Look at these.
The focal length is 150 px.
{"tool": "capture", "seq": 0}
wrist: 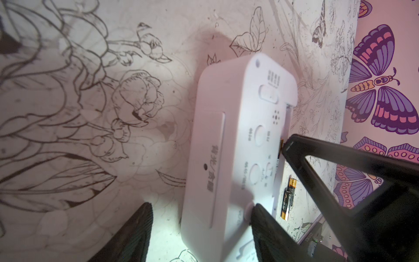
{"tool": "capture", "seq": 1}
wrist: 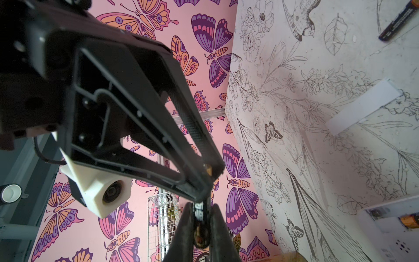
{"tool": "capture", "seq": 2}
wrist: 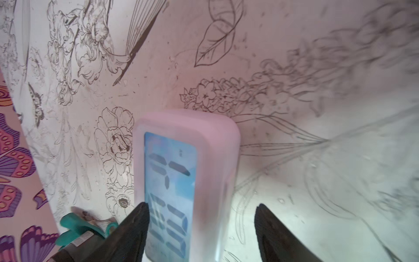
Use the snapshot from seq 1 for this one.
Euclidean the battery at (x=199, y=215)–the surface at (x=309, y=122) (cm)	30
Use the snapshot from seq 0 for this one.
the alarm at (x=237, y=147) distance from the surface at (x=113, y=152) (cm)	7
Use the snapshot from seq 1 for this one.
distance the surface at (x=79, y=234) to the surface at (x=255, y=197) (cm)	76
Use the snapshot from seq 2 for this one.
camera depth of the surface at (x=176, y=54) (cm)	13
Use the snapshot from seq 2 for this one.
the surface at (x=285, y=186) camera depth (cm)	11
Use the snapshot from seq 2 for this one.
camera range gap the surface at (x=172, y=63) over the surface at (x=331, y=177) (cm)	4
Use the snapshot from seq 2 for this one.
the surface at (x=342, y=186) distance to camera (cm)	10
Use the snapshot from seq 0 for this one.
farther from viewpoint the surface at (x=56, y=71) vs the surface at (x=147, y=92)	surface at (x=147, y=92)
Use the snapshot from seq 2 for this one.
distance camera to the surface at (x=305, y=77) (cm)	9
